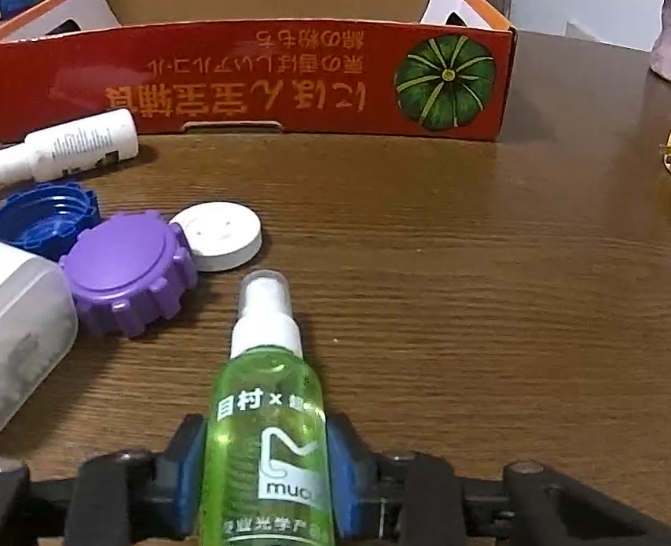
1. Give me the range from the camera to the purple lid at pixel 127,282.
A) 28.5 centimetres
B) 13.3 centimetres
C) 19.5 centimetres
C)
2. How far does the spray bottle at pixel 265,455 sit from the blue lid at pixel 41,219?
A) 8.9 centimetres
B) 19.6 centimetres
C) 43.0 centimetres
B)
3. delta depth the red cardboard box at pixel 249,77 vs the spot at 10,154?
A) 7.5 centimetres
B) 2.4 centimetres
C) 13.2 centimetres
D) 4.3 centimetres
D)
4. How far is the table at pixel 500,289 from where the picture was taken?
A) 23.6 centimetres
B) 82.0 centimetres
C) 12.7 centimetres
D) 44.0 centimetres
A)
5. The flat white lid at pixel 221,234 nearer to the lens than the spray bottle at pixel 265,455?
A) Yes
B) No
B)
6. Distance of the spot at 616,533 from the lens?
A) 3.9 centimetres
B) 7.2 centimetres
B)
7. The blue lid at pixel 41,219 is how far from the camera?
A) 25.6 centimetres
B) 14.1 centimetres
A)
8. I'd like to know the distance between the red cardboard box at pixel 249,77 and the table at pixel 500,289.
A) 39.3 centimetres
B) 18.6 centimetres
C) 27.1 centimetres
B)
